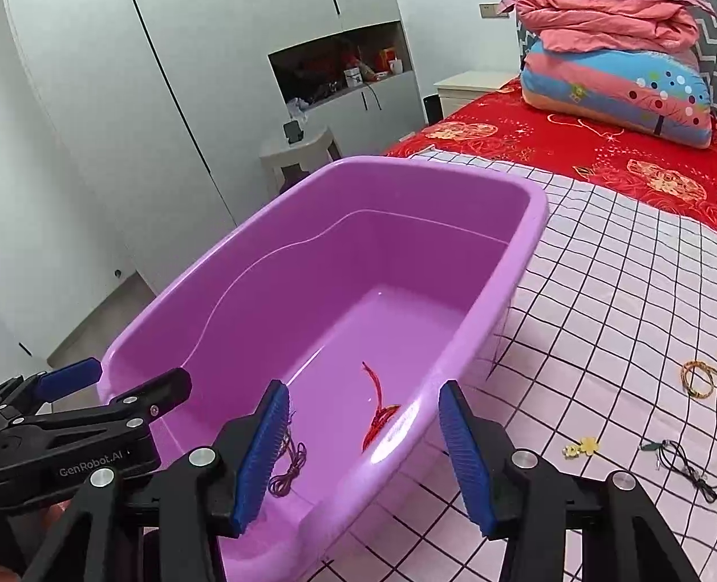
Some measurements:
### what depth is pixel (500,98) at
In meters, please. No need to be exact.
~1.08 meters.

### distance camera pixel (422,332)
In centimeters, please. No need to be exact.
~42 centimeters.

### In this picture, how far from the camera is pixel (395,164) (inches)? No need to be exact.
~14 inches.

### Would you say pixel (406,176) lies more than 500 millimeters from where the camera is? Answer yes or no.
No.

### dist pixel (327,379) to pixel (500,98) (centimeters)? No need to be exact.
~120 centimeters.

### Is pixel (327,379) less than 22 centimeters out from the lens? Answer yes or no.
No.

